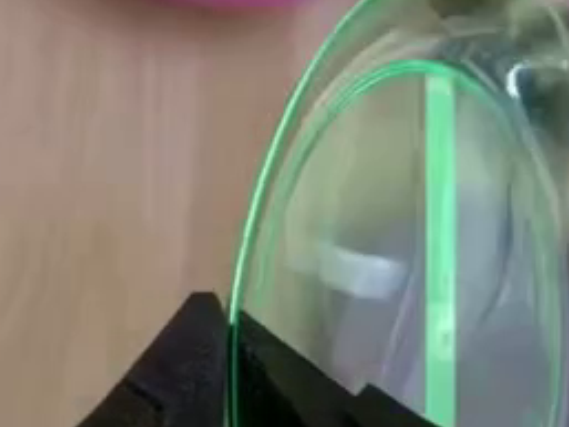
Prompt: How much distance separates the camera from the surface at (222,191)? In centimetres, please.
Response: Depth: 28.2 cm.

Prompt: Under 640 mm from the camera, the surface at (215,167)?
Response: yes

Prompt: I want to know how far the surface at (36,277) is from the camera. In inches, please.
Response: Close to 9.0 in.

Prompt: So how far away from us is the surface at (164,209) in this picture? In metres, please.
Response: Close to 0.264 m.

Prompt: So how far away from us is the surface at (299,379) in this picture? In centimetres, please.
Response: 7.8 cm, roughly.

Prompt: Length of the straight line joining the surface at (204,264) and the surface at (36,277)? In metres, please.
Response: Roughly 0.068 m in a straight line.

